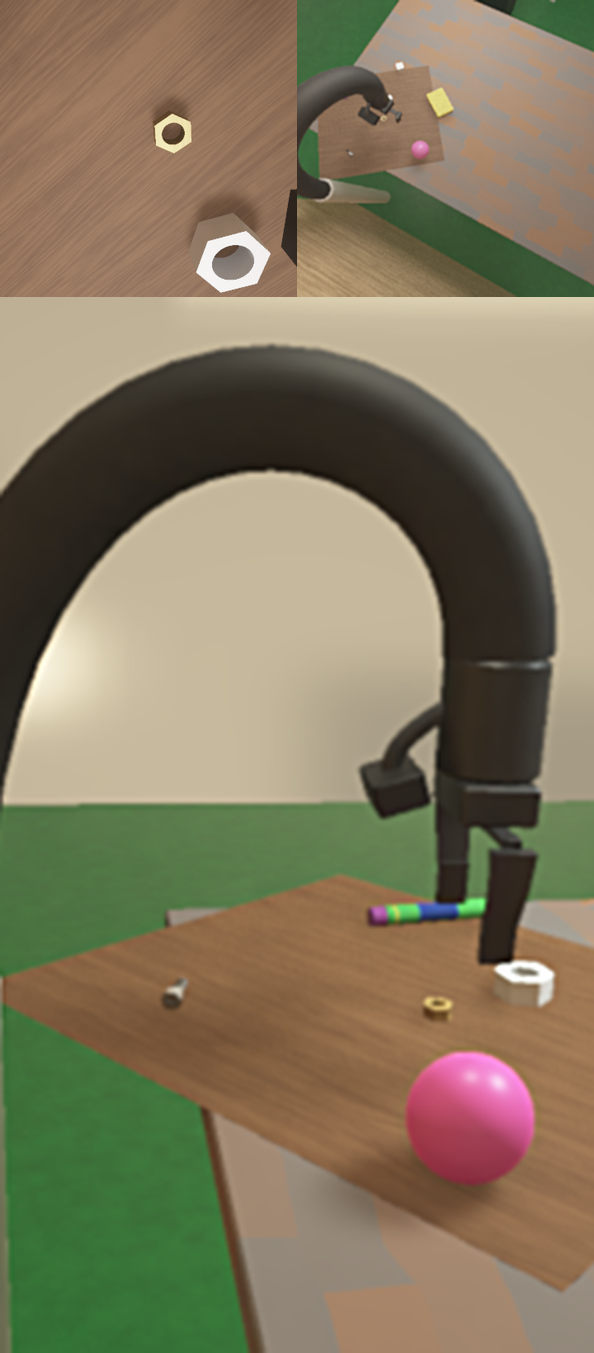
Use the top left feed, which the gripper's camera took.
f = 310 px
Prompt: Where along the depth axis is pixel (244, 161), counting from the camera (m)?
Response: 0.188

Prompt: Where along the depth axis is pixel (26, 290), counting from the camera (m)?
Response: 0.203

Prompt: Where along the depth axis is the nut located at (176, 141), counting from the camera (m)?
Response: 0.174

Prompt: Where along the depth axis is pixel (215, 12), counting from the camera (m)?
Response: 0.160

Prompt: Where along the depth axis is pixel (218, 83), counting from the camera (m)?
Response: 0.172

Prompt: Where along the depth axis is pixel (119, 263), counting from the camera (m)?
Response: 0.203

